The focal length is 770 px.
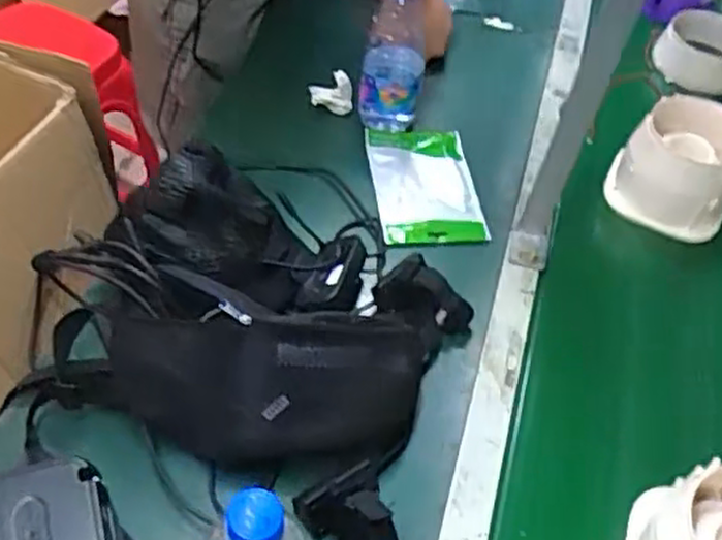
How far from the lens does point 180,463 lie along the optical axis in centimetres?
63.5

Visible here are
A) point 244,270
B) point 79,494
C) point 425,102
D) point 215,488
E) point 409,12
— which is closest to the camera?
point 79,494

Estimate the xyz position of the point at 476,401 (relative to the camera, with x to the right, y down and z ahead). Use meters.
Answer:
(0.108, 0.123, 0.720)

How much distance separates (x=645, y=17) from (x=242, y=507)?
96.0 cm

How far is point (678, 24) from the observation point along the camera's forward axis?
1.055 m

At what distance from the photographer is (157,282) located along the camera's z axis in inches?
25.12

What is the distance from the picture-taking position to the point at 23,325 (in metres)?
0.689

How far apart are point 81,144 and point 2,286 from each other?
169mm

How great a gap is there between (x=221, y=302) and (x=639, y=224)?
0.535m

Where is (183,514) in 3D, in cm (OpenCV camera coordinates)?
(-14.5, 20.0, 61.9)

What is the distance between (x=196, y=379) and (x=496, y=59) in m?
0.664

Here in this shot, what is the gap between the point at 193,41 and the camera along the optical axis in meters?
1.157

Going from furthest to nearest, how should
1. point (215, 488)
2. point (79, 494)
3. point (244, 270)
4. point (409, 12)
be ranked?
point (409, 12)
point (244, 270)
point (215, 488)
point (79, 494)

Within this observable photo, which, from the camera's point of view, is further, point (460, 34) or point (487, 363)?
point (460, 34)

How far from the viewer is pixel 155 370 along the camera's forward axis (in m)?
0.636

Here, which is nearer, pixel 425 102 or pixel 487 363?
pixel 487 363

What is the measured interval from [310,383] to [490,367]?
0.194 meters

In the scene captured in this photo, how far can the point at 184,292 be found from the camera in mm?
636

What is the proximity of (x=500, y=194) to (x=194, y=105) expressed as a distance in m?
0.608

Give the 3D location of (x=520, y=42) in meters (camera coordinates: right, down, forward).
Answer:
(0.220, -0.313, 1.078)

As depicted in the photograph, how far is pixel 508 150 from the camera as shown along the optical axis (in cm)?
96.7

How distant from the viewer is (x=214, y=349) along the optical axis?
0.615m
